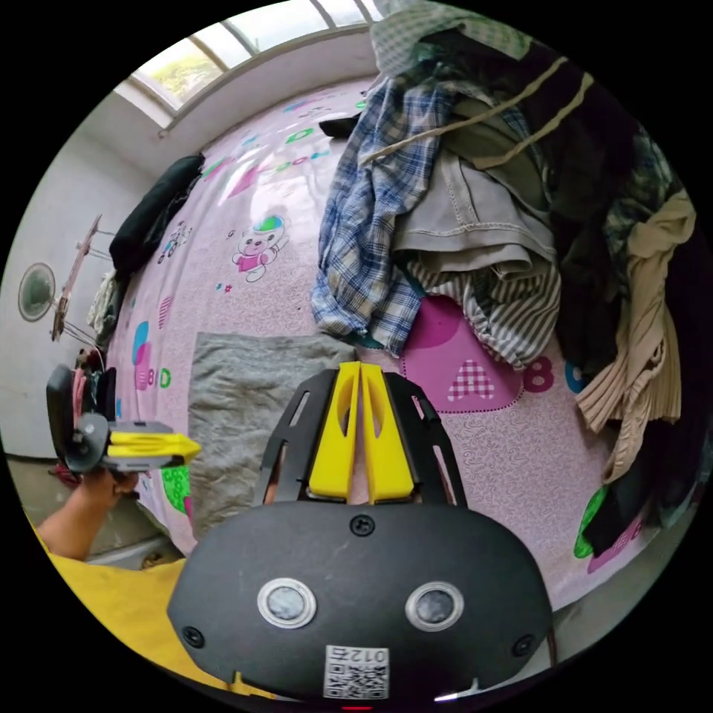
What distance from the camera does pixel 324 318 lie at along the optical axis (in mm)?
222

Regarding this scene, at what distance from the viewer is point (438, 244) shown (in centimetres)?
18.2

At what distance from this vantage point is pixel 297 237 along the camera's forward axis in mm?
283

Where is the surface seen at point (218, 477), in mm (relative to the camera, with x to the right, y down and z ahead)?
(-199, 161, 234)

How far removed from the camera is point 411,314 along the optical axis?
20.4 centimetres

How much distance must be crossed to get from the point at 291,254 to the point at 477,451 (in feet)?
1.15

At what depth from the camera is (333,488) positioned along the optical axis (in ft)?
0.19

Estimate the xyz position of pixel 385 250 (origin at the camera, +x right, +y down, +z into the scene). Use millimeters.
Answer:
(29, -117, 196)

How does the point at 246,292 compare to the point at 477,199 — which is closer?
the point at 477,199

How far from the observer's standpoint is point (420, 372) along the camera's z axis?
0.21 metres

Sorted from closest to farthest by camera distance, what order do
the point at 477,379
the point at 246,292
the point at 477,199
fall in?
the point at 477,199 → the point at 477,379 → the point at 246,292

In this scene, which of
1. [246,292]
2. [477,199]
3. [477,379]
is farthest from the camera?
[246,292]

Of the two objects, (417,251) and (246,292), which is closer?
(417,251)

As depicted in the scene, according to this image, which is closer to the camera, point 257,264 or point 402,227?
point 402,227

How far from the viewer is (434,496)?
55 millimetres

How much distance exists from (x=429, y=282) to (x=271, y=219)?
31.2 cm

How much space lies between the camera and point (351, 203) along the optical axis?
0.20 metres

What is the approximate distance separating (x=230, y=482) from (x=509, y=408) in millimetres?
357

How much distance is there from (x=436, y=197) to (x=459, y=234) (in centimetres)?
6.4

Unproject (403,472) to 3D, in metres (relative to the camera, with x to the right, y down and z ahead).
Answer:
(0.015, 0.036, 0.063)

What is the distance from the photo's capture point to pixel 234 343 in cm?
26.8

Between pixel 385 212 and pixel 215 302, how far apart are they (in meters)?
0.31

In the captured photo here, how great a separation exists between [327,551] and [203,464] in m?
0.32
